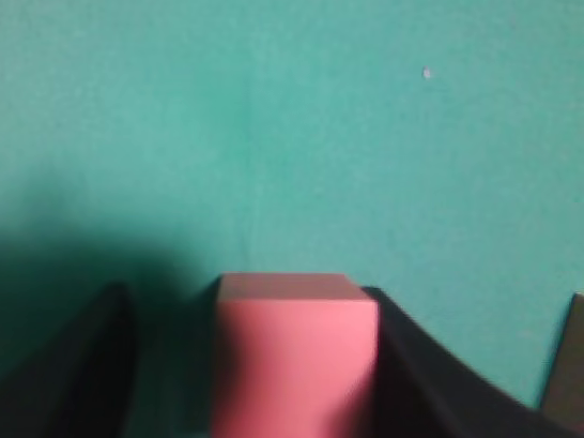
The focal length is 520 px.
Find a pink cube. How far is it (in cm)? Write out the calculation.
Pixel: (297, 334)
Opposite edges: (216, 357), (374, 359)
Size in pixels = √((374 - 216)² + (359 - 357)²) = 158 px
True size ≈ 2.8 cm
Distance from the camera = focal length · true size / size in pixels = 520 · 2.8 / 158 = 9.2 cm
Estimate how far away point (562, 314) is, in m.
0.128
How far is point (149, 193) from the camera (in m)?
0.127
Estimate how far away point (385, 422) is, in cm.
6.9
